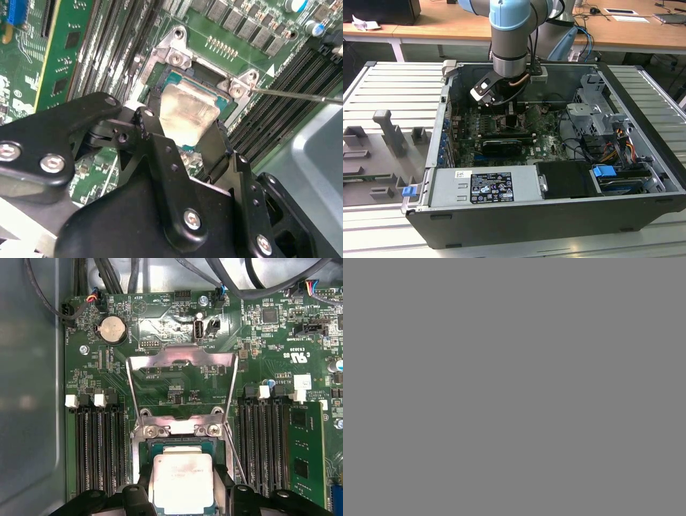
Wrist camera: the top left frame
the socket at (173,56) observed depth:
0.129 meters
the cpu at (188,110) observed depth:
0.145 meters
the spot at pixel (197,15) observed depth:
0.122 meters
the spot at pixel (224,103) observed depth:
0.147 meters
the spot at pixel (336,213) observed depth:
0.124 meters
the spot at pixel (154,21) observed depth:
0.123 meters
